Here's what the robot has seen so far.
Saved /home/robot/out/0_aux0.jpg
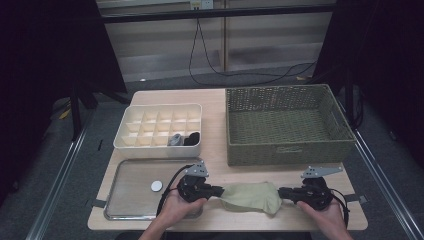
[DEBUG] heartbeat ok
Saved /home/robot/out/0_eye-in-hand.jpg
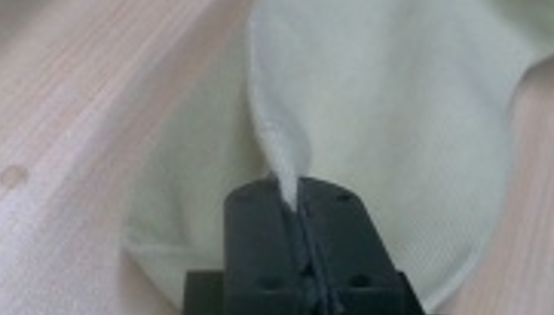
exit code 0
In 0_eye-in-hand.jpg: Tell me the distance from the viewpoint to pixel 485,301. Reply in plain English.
The distance from the camera to pixel 485,301 is 16.6 cm.
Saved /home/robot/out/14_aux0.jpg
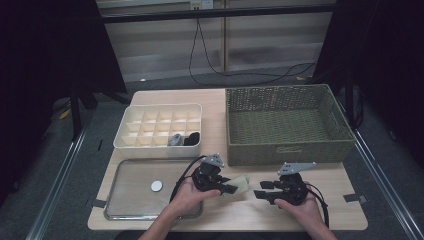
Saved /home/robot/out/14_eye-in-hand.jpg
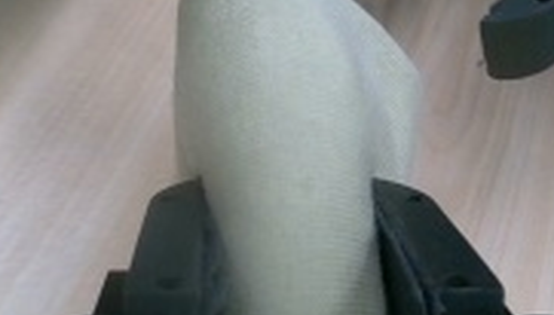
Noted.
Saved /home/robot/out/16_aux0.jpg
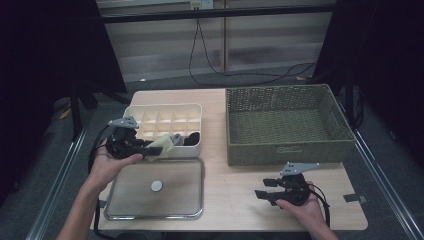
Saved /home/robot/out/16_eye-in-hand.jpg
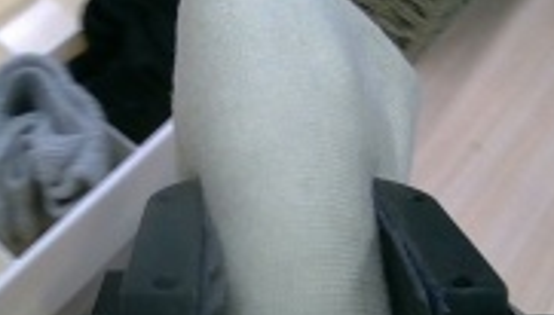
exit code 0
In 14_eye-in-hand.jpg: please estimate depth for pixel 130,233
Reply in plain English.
Seen from the camera, pixel 130,233 lies at a depth of 13.8 cm.
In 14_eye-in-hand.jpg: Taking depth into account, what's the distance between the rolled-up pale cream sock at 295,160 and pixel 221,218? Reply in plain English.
Straight-line distance, the rolled-up pale cream sock at 295,160 to pixel 221,218: 1.3 cm.
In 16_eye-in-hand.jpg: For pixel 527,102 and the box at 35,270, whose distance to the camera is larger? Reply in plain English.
Comparing the box at 35,270 and pixel 527,102, the more distant object is pixel 527,102.
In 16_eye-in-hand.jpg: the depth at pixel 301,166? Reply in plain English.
From where the picture was taken, pixel 301,166 is about 9.5 cm away.
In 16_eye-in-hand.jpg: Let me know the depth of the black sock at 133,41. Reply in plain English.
The camera is separated from the black sock at 133,41 by 22.5 cm.
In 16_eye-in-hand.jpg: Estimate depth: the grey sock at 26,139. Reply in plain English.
From where the picture was taken, the grey sock at 26,139 is about 20.6 cm away.
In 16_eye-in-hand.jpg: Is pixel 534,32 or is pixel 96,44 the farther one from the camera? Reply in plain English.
In terms of distance to the camera, between pixel 534,32 and pixel 96,44 the larger belongs to pixel 534,32.
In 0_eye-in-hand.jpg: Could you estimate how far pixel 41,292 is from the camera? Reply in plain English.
Relative to the camera, pixel 41,292 sits at a depth of 13.0 cm.
